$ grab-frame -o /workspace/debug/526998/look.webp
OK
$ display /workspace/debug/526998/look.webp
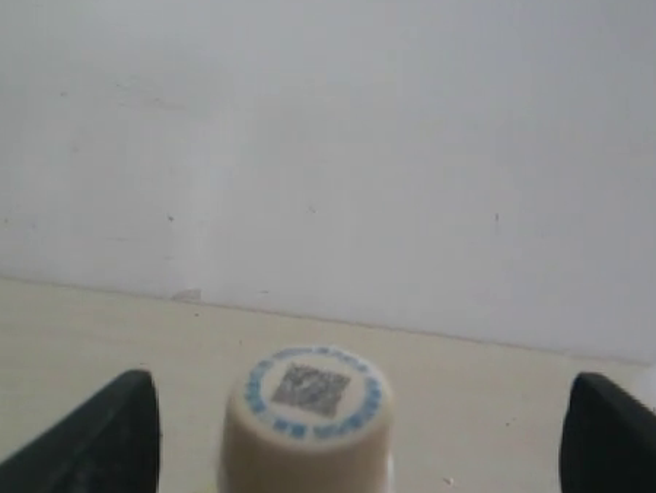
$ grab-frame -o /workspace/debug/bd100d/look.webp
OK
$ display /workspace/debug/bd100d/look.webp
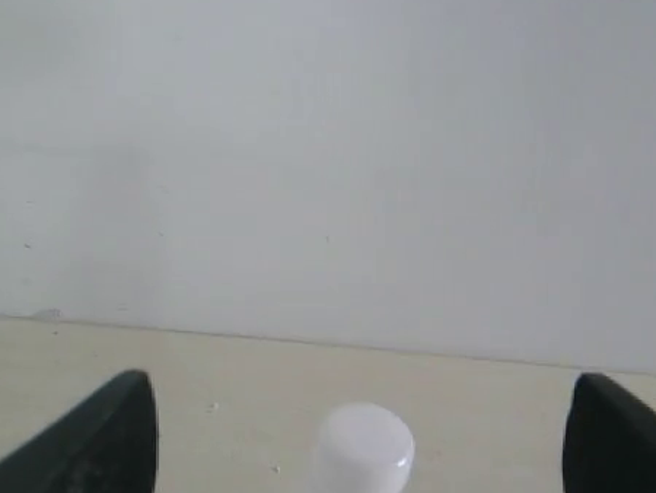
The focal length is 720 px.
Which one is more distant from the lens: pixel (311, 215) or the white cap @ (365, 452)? pixel (311, 215)
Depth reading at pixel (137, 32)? 47.2 centimetres
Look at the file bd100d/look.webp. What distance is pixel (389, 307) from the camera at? 59.0 centimetres
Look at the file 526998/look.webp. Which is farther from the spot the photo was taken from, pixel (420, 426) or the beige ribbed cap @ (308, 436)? pixel (420, 426)
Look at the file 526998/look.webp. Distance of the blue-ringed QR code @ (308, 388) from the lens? 12.8 centimetres
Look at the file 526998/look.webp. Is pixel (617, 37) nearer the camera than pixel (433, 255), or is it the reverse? pixel (617, 37)
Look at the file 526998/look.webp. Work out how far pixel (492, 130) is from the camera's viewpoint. 44.6 centimetres
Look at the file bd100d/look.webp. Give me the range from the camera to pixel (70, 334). 58.7 centimetres
